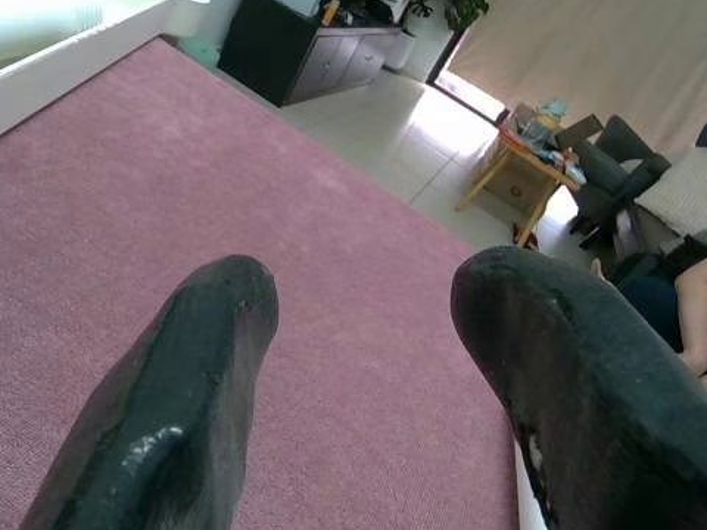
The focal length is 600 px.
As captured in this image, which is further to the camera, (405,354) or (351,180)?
(351,180)

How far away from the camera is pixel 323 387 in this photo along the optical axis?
0.260 m

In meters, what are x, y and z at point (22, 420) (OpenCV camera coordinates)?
(-0.099, 0.047, 0.176)

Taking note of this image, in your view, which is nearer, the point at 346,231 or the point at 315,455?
the point at 315,455

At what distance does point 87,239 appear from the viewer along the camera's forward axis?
25.2 cm

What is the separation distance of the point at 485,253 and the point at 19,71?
25.6 centimetres

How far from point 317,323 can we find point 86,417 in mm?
235

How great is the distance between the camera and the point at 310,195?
402 millimetres

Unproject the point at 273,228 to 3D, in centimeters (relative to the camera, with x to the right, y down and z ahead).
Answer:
(-4.7, -2.1, 34.4)

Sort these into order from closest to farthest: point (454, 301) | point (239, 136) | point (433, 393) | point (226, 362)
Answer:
point (226, 362) → point (454, 301) → point (433, 393) → point (239, 136)

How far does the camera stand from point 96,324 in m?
0.219

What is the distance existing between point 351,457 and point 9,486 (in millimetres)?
121

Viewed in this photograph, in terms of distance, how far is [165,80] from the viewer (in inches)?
16.92

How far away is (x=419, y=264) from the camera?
40.4cm

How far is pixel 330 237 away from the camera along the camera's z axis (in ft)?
1.216

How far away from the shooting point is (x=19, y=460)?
167 mm

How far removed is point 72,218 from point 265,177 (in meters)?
0.154

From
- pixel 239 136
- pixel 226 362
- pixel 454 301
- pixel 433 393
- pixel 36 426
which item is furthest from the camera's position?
pixel 239 136

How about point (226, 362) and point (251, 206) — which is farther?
point (251, 206)

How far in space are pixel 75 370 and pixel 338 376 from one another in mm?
114

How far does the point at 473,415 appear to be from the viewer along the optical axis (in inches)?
11.86

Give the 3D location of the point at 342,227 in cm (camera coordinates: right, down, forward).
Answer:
(-0.7, -2.5, 38.9)

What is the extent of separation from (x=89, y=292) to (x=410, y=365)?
0.523 ft
